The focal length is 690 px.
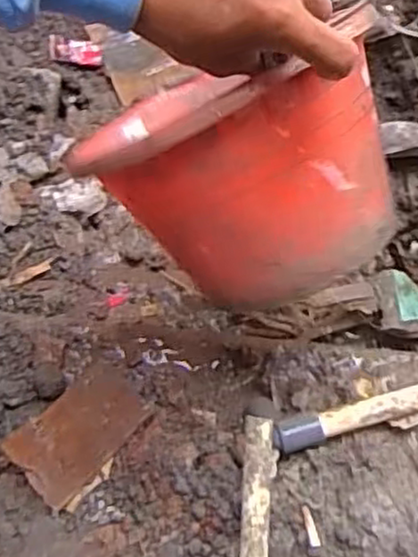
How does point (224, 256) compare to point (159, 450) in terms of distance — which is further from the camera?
point (159, 450)

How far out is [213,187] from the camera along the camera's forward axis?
0.44 m

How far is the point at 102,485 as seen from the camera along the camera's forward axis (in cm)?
63.3

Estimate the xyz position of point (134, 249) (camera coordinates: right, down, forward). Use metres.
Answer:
(-0.094, -0.037, 0.866)

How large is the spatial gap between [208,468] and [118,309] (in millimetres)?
238

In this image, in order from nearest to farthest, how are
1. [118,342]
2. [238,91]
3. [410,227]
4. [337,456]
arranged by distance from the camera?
[238,91]
[337,456]
[118,342]
[410,227]

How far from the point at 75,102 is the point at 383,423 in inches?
24.80

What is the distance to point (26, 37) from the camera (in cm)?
98.6

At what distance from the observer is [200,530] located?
59.7 centimetres

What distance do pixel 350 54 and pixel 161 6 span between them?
10.7 centimetres

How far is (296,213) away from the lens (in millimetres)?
453

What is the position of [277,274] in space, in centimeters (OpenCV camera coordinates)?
(4.7, -0.3, 48.2)

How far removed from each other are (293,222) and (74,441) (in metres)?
0.32

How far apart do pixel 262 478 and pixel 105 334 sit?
0.737 ft

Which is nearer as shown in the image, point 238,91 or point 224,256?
point 238,91

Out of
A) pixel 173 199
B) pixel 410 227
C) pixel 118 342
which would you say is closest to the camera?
pixel 173 199

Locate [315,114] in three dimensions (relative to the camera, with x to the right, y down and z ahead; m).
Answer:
(0.068, -0.104, 0.436)

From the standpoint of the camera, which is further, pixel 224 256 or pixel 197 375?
pixel 197 375

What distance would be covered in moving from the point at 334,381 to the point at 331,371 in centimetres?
1.2

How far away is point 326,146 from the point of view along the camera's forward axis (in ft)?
1.47

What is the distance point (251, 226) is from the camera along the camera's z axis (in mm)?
452

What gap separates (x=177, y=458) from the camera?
62.6cm

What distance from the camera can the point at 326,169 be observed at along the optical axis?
1.486 feet
